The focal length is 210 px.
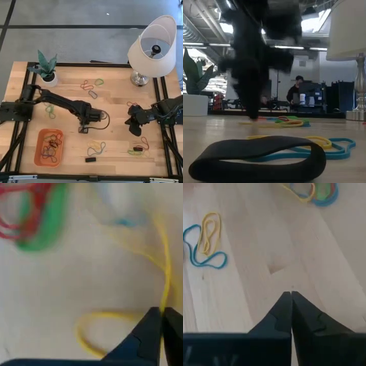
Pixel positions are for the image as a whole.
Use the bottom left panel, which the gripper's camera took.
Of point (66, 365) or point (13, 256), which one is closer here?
point (66, 365)

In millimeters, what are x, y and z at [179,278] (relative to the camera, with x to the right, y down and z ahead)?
(47, 2, 105)

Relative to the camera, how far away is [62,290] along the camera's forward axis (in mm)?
124

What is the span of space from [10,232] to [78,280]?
4.5 cm

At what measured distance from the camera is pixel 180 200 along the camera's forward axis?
0.10m

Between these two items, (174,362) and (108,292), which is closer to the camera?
(174,362)

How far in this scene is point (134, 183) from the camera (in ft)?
0.34

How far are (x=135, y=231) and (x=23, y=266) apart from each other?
0.215 ft

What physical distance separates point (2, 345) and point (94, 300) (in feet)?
0.22

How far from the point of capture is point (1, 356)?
14.3cm

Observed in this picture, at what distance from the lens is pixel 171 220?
0.10 metres

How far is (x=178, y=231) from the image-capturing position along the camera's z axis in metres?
0.10

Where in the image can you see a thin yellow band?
(165,272)

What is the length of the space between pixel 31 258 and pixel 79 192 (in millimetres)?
44

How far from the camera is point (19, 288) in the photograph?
5.14 inches

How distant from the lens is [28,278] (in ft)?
0.42

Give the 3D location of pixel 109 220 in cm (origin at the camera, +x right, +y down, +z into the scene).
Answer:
(0.9, -2.8, 11.0)

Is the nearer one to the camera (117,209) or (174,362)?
(174,362)
